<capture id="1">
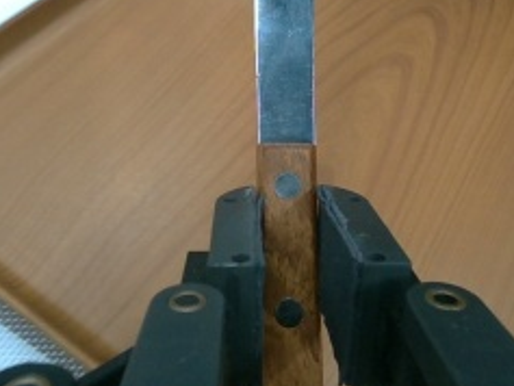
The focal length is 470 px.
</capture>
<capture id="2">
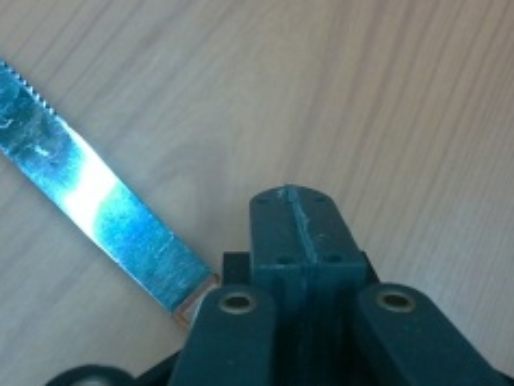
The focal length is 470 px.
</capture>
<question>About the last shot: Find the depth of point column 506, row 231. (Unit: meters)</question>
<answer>approximately 0.123 meters</answer>
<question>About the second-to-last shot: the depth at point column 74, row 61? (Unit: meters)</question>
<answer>approximately 0.203 meters</answer>
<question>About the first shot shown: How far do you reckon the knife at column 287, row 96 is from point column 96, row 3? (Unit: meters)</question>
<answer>approximately 0.164 meters</answer>
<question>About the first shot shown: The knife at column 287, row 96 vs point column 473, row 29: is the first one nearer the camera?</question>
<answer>yes</answer>
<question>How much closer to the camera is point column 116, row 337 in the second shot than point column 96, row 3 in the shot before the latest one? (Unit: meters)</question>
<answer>0.118 meters</answer>
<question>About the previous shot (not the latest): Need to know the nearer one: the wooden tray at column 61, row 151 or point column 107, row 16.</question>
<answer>the wooden tray at column 61, row 151</answer>
